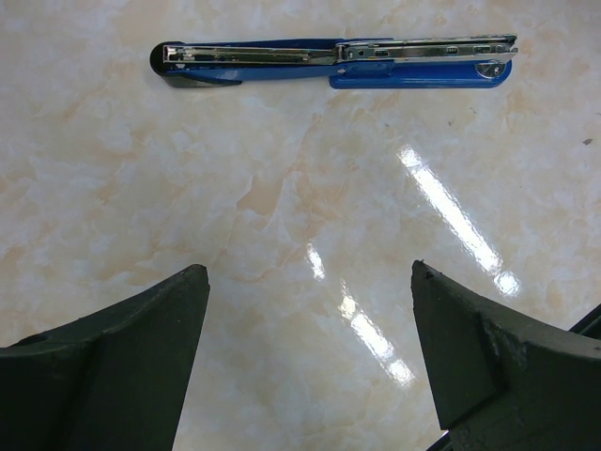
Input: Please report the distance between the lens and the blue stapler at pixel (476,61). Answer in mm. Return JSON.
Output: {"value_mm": 291}
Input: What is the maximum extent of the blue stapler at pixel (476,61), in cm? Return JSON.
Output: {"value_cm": 28.0}
